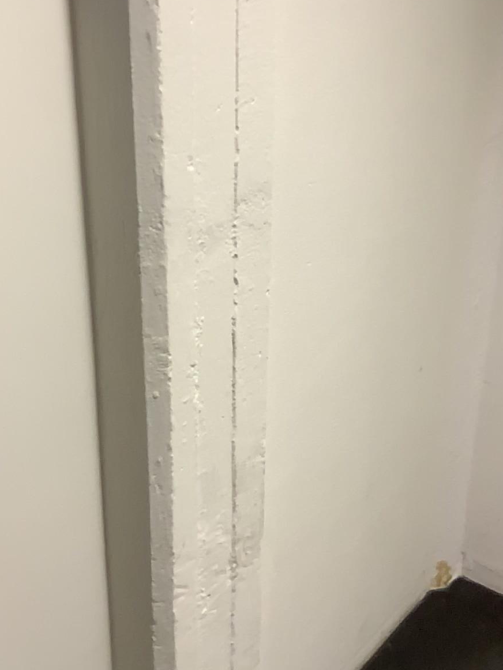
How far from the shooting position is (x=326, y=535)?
173 centimetres

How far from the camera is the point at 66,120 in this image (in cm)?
108

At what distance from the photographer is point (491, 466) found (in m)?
2.17

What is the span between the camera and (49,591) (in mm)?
1305

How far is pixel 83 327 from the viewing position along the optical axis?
1.21 meters

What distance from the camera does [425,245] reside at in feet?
5.79

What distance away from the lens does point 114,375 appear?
1219 mm

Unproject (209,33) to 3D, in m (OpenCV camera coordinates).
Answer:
(-0.05, -0.35, 1.06)

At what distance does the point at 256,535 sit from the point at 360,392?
347 millimetres

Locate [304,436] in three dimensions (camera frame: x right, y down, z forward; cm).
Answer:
(9, 17, 154)

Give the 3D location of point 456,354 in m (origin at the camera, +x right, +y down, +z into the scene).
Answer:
(0.44, 0.04, 2.02)

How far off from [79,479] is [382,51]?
801 millimetres

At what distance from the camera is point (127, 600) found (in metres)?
1.37

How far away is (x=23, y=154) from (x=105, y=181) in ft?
0.37

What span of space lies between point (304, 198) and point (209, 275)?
232 mm

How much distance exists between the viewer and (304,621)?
177cm
